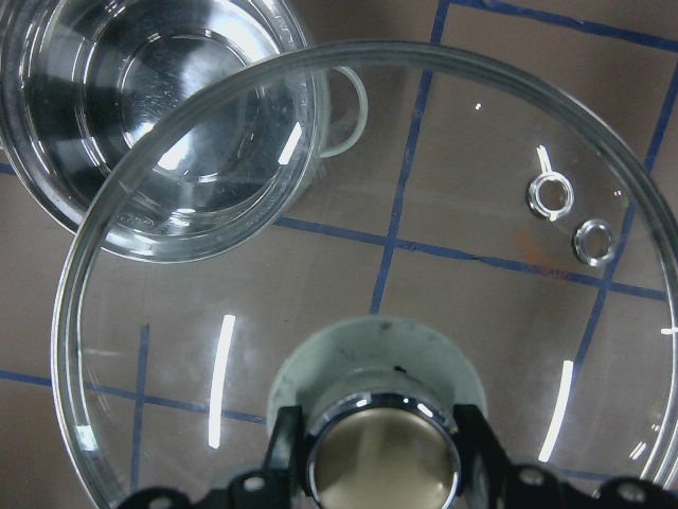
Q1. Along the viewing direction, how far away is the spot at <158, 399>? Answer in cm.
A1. 56.9

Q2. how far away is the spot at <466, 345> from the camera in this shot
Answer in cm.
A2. 54.5

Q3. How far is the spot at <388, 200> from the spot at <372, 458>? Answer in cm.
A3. 39.3

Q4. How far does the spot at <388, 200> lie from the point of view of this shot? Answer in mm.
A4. 505

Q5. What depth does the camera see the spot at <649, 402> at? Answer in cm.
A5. 55.9

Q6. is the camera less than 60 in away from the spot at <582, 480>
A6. Yes

